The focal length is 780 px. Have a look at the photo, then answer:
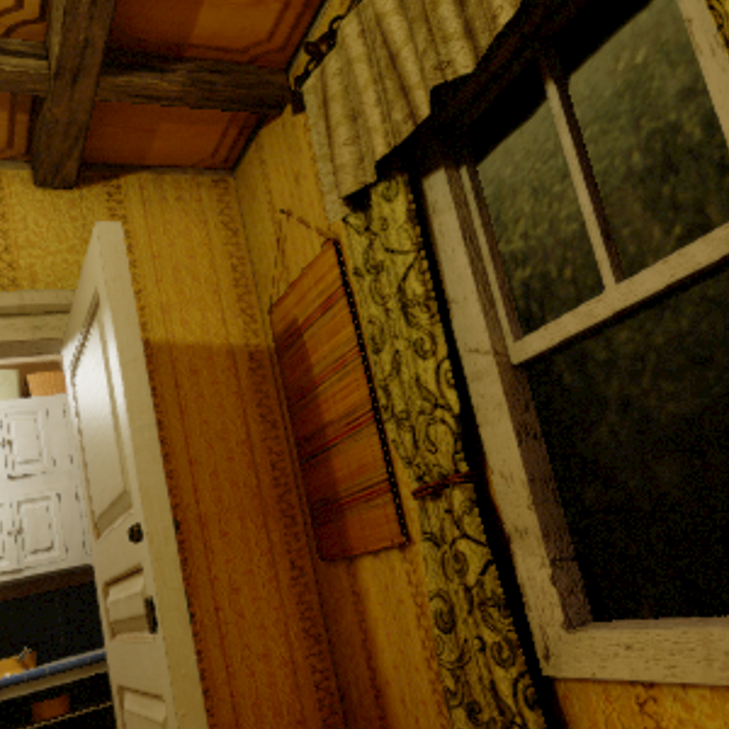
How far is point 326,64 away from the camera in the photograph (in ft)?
8.12

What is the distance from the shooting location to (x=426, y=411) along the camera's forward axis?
221 cm

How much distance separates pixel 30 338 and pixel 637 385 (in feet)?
7.84

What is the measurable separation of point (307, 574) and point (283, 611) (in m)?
0.18

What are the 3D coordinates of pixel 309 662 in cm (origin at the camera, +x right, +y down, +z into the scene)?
(-22, 125, 325)

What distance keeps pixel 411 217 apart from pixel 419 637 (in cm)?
140

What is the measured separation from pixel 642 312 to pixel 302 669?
7.26 ft

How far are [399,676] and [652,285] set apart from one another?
1771 mm

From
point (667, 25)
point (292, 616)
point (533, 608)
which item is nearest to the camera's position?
point (667, 25)

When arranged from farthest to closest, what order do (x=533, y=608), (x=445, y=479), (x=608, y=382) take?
(x=445, y=479), (x=533, y=608), (x=608, y=382)

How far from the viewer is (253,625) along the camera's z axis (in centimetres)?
320

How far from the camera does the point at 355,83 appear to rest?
2.27 m

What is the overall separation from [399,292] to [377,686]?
1580 mm

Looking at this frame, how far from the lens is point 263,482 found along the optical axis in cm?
341

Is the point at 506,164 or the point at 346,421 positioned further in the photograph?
the point at 346,421

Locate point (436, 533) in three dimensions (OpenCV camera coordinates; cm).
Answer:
(22, 50, 229)

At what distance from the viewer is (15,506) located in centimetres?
494

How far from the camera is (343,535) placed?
3.01m

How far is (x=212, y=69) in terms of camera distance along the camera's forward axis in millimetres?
3009

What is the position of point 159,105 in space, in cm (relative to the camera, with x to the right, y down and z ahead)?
(-82, -104, 322)

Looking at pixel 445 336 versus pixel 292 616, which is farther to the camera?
pixel 292 616

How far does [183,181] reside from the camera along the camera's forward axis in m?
3.70

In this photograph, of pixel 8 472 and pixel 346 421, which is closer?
pixel 346 421
